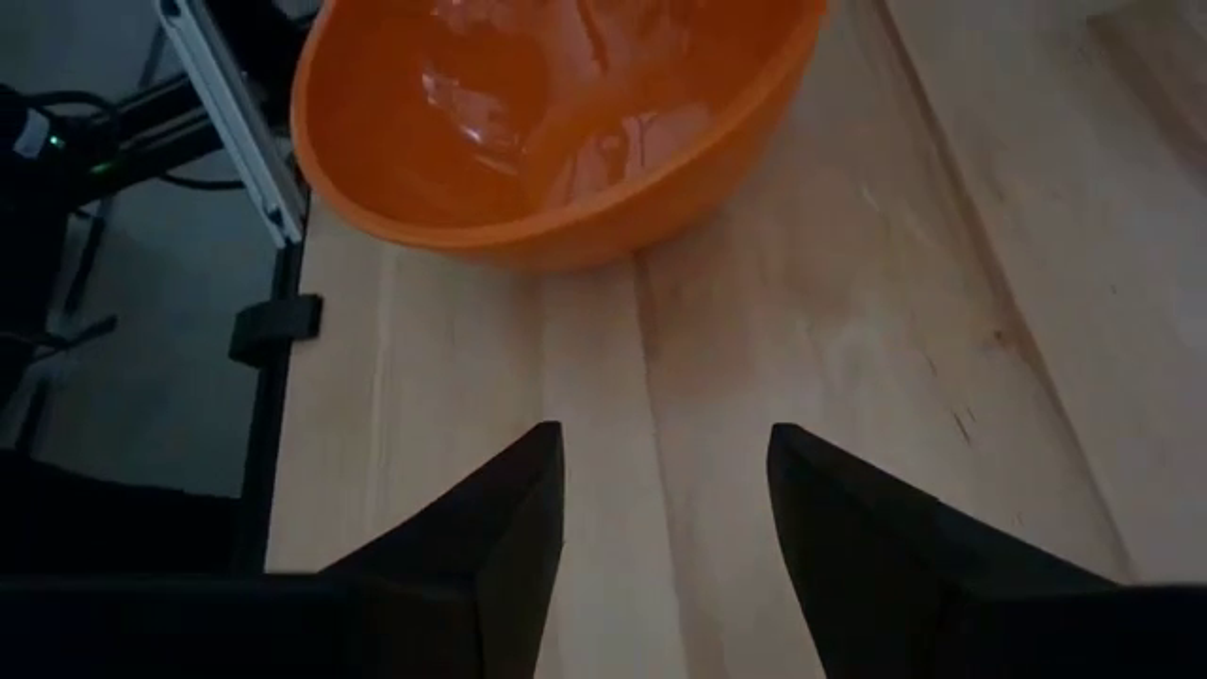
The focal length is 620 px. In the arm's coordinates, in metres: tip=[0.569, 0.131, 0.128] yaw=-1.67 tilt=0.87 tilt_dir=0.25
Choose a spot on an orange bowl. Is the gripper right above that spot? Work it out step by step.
Orange bowl: pixel (525, 131)
Where the gripper would land: (774, 540)
Gap right in the image ≈ -0.101 m
Gap up in the image ≈ 0.204 m
Image right, in the arm's axes = (cos(yaw), sin(yaw)) = (cos(-1.67), sin(-1.67)) = (-0.099, -0.995)
Image up, in the arm's axes = (-sin(yaw), cos(yaw)) = (0.995, -0.099)
Move = gap right · image right + gap up · image up = -0.101 · (-0.099, -0.995) + 0.204 · (0.995, -0.099) = (0.213, 0.080) m
Goal = tip + move = (0.569, 0.131) + (0.213, 0.080) = (0.782, 0.211) m
Distance to move = √(0.213² + 0.080²) = 0.228 m
Lined up (within 0.02 m)? 0.228 ≥ 0.02, so no
